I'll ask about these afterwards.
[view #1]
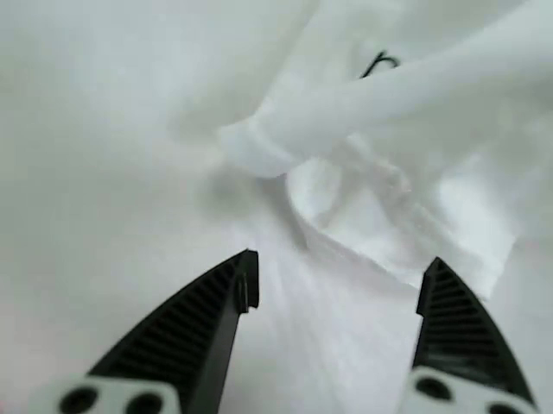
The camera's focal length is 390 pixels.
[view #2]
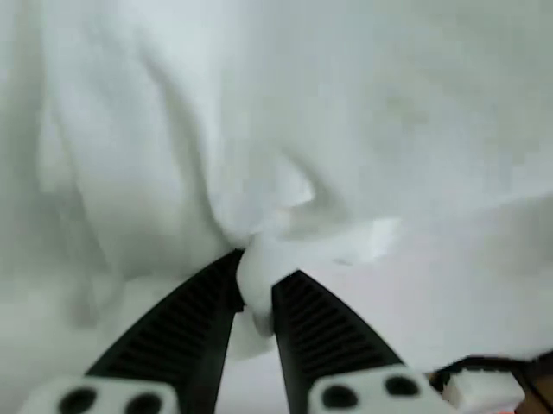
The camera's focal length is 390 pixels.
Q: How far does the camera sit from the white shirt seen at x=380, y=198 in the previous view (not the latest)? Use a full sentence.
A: The distance between the camera and the white shirt seen at x=380, y=198 in the previous view (not the latest) comes out to 203 mm.
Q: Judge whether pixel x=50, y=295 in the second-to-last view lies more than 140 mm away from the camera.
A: yes
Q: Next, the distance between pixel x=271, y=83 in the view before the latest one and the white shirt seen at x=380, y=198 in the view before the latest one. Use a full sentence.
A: As the crow flies, pixel x=271, y=83 in the view before the latest one to the white shirt seen at x=380, y=198 in the view before the latest one is 81 mm.
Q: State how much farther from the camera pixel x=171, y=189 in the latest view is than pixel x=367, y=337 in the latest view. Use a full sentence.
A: The depth of pixel x=171, y=189 in the latest view exceeds that of pixel x=367, y=337 in the latest view by 27 mm.
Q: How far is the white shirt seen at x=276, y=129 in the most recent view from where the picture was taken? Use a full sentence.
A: Looking through the camera, the white shirt seen at x=276, y=129 in the most recent view is about 133 mm away.
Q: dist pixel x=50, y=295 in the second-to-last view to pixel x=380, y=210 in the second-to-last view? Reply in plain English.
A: Straight-line distance, pixel x=50, y=295 in the second-to-last view to pixel x=380, y=210 in the second-to-last view: 207 mm.
